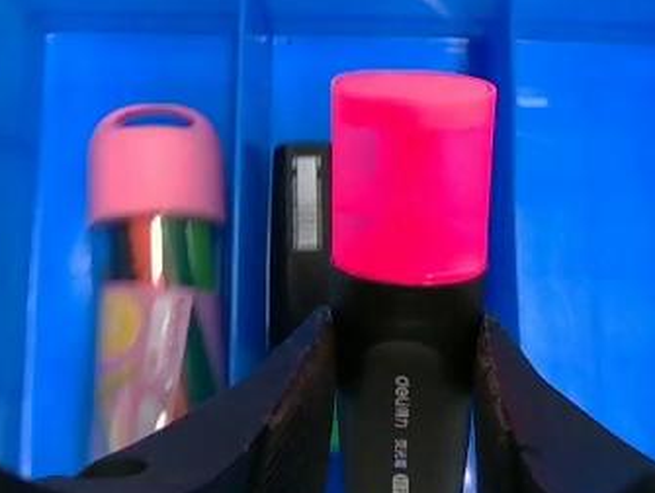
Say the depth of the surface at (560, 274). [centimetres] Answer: I'd say 27.3 centimetres.
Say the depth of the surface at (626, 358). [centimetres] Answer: I'd say 26.7 centimetres.
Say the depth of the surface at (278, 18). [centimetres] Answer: I'd say 27.5 centimetres.
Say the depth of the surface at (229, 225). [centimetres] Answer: I'd say 26.0 centimetres.
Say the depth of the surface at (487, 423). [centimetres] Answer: I'd say 10.2 centimetres.
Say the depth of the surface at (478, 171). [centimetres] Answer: I'd say 12.3 centimetres.
